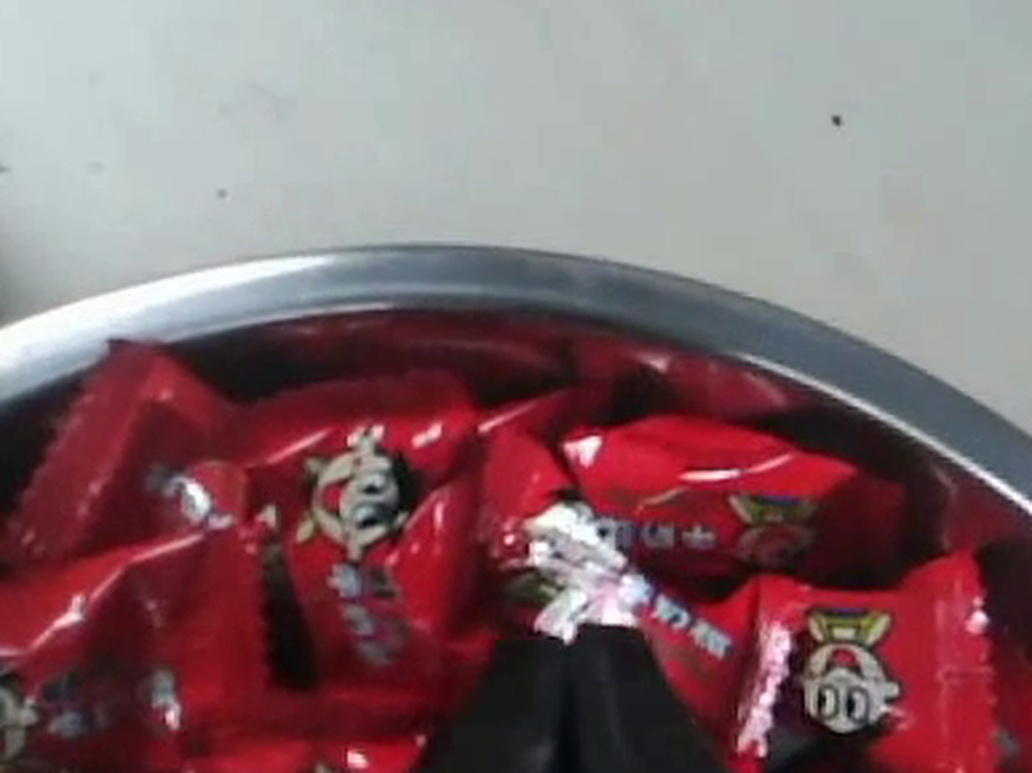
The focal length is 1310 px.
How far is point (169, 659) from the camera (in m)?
0.147
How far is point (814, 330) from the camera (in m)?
0.154
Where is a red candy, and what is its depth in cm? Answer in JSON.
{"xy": [891, 664], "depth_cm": 15.8}
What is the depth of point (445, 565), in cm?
14.1
